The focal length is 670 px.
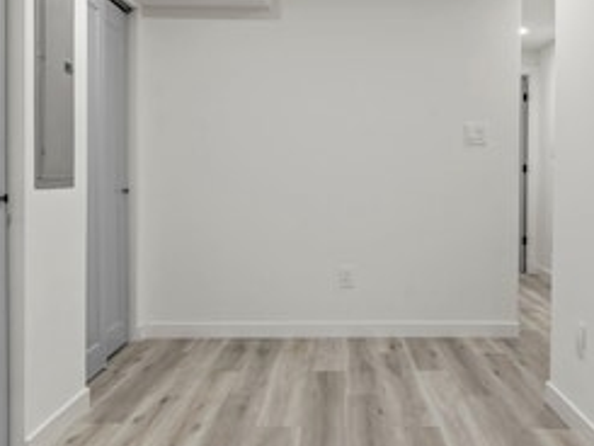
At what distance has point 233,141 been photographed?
178 inches

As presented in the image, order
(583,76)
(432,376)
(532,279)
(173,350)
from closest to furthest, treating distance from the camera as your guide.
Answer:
(583,76) < (432,376) < (173,350) < (532,279)

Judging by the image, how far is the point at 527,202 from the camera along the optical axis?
7.06 m

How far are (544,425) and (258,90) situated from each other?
108 inches

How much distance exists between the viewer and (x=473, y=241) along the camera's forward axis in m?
4.47

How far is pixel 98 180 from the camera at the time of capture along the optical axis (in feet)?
12.6

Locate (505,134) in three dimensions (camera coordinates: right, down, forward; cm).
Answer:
(143, -61, 439)

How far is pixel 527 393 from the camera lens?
3.31m

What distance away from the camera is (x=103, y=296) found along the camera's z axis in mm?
3900

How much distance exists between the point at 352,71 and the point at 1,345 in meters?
2.86

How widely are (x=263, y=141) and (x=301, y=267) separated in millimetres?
895

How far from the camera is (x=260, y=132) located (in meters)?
4.52

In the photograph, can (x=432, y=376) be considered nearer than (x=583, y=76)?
No

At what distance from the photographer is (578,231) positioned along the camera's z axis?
277 cm

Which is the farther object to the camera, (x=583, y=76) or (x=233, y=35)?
(x=233, y=35)

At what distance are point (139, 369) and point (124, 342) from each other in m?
0.54

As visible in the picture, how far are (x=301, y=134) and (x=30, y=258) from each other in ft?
7.66

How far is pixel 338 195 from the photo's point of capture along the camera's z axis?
452 cm

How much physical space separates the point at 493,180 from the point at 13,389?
3.16 meters

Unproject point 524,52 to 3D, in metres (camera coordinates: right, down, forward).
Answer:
(2.46, -1.85, 6.89)

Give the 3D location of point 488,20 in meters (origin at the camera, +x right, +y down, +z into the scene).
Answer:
(1.31, -1.38, 4.37)

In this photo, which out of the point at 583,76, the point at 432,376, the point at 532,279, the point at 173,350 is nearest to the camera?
the point at 583,76

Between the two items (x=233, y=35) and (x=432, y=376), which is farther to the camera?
(x=233, y=35)
